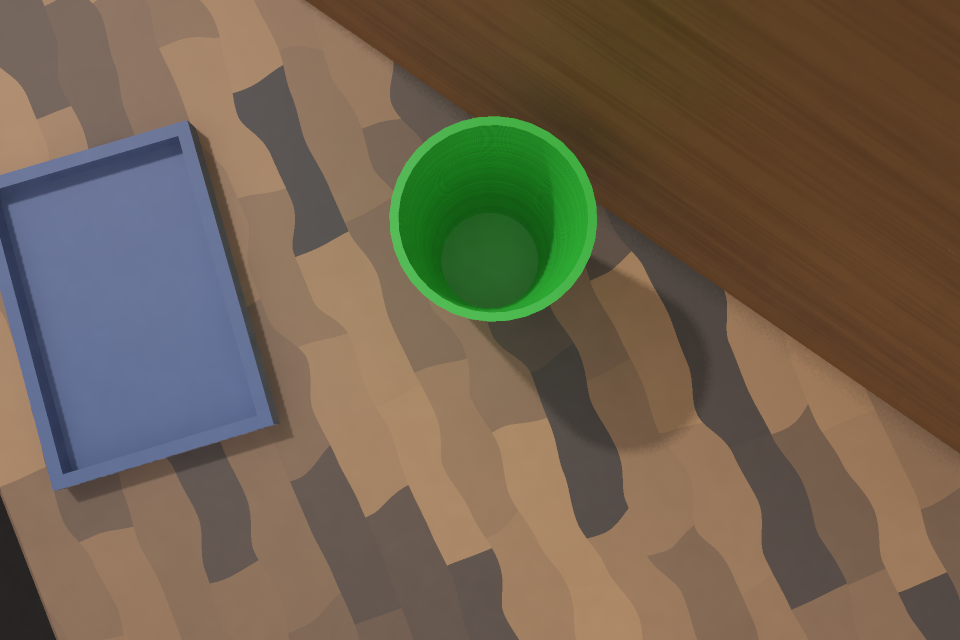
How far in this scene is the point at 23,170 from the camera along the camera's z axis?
0.397 m

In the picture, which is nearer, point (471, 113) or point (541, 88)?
point (541, 88)

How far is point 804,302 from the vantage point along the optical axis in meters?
0.349

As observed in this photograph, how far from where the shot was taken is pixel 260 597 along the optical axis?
0.395 m

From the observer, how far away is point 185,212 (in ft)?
1.330

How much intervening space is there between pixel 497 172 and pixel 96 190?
0.186 metres

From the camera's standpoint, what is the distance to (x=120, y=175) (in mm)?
407

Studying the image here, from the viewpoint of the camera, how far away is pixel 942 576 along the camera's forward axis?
0.396 m

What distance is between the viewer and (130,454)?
388 mm

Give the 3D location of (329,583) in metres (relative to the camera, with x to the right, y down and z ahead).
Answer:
(-0.066, 0.115, 0.396)

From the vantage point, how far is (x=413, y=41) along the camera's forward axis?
0.368 metres

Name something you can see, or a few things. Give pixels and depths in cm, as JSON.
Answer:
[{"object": "cup", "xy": [493, 218], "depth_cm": 40.4}]

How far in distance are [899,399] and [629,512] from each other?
0.124 meters

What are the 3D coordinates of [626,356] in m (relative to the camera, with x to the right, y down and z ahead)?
(0.065, 0.016, 0.404)

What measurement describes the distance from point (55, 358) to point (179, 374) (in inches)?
2.17

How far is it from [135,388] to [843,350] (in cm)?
30.2
